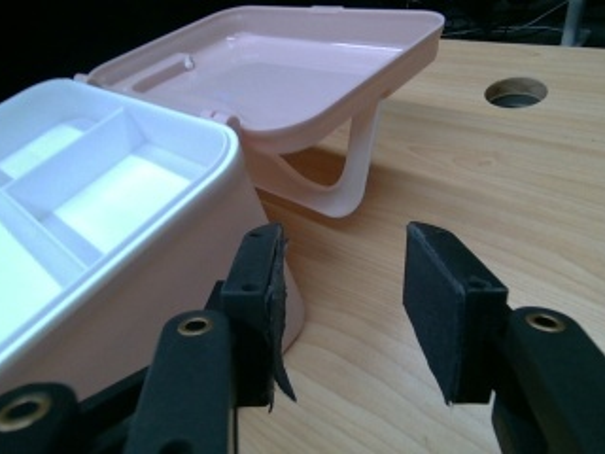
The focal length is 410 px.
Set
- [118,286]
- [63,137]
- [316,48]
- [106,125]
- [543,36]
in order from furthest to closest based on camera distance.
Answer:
[543,36]
[316,48]
[63,137]
[106,125]
[118,286]

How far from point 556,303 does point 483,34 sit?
176.4cm

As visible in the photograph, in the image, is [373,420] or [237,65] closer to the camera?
[373,420]

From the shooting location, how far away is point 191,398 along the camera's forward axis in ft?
0.18

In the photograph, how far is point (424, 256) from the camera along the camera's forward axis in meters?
0.09

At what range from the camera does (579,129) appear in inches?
11.88

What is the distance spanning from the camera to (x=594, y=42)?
4.908 ft

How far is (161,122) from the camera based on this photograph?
0.698 feet

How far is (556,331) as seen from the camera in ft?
0.21

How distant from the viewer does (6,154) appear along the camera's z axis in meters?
0.28

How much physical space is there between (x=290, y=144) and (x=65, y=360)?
0.425 feet

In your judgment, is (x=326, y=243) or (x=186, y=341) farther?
(x=326, y=243)

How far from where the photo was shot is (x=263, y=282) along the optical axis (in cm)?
7.6

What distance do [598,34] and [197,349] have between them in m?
1.99

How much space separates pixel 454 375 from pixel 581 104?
1.106ft

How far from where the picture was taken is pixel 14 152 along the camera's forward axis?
10.98 inches

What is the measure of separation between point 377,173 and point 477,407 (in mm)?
189

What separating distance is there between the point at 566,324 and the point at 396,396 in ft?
0.53

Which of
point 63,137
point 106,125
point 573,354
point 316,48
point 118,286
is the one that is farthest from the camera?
point 316,48

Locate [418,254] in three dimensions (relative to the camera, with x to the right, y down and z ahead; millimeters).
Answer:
(25, 6, 89)

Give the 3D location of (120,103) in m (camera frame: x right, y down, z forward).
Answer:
(-0.103, -0.070, 0.235)

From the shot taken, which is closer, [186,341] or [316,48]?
[186,341]

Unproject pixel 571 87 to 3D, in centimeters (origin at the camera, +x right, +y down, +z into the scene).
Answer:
(22.7, -11.7, 33.8)
